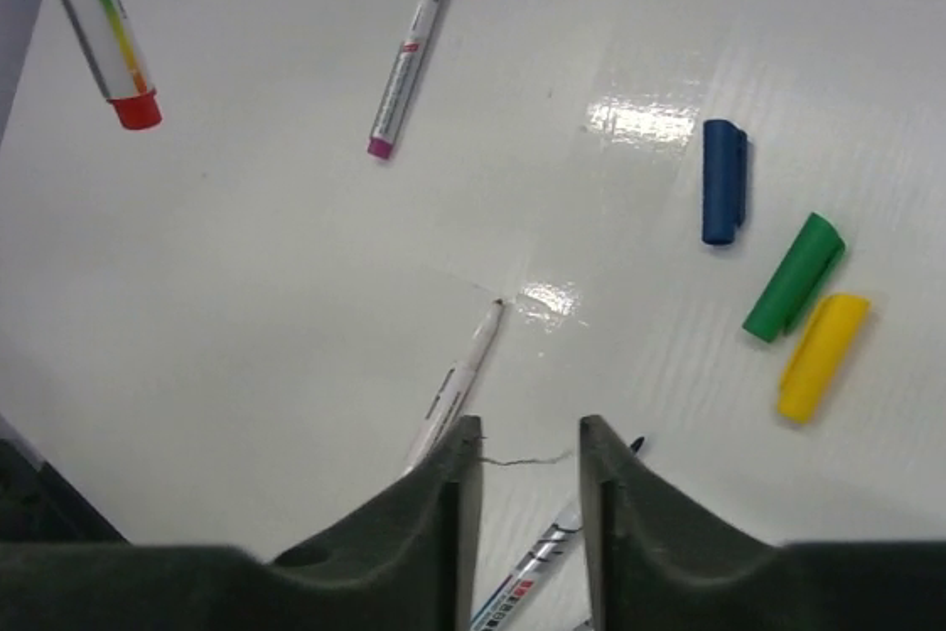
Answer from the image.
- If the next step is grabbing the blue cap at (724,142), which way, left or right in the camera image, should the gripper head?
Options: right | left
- right
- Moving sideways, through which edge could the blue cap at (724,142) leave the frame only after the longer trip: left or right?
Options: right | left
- left
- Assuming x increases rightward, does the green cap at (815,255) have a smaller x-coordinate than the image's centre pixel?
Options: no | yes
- no
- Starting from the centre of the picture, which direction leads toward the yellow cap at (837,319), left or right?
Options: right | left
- right
